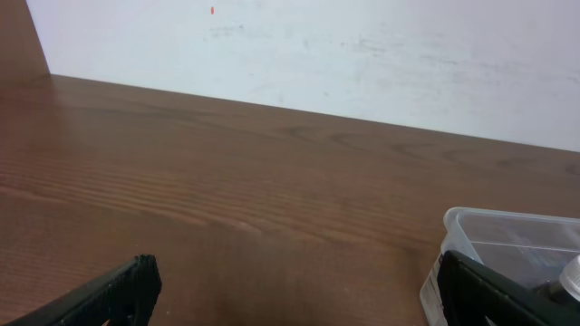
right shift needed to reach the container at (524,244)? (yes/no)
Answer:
yes
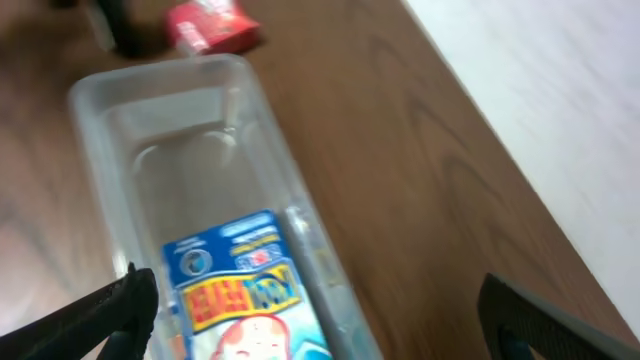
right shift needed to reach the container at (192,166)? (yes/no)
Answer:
no
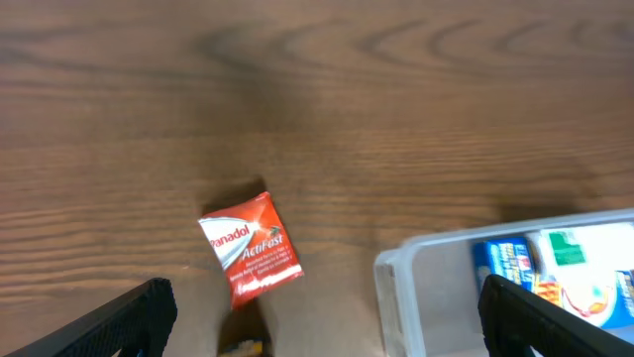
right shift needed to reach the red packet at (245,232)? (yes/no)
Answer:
no
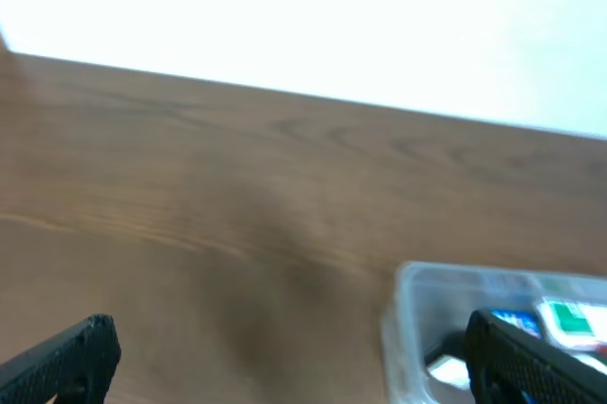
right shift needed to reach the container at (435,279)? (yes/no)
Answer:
yes
